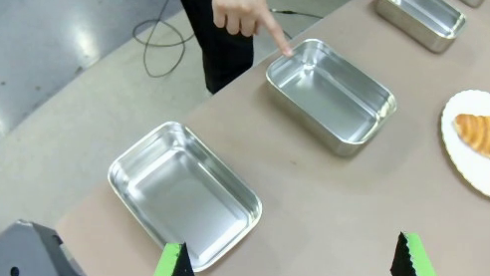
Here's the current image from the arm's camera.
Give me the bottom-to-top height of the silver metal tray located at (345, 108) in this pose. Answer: Its top is 5.3 centimeters up.
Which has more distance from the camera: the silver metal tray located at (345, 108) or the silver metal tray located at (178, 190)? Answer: I'd go with the silver metal tray located at (345, 108).
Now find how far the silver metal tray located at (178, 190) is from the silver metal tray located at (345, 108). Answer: It's about 28.9 centimeters.
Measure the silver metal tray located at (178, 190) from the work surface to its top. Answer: It stands 4.9 centimeters high.
